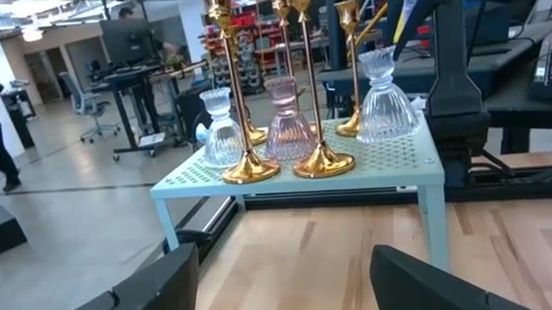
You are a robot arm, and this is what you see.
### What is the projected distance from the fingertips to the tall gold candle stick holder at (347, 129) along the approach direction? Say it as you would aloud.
sixteen inches

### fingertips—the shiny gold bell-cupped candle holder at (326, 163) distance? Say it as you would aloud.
eleven inches

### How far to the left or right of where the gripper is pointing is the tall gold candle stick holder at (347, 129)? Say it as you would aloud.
four inches to the right

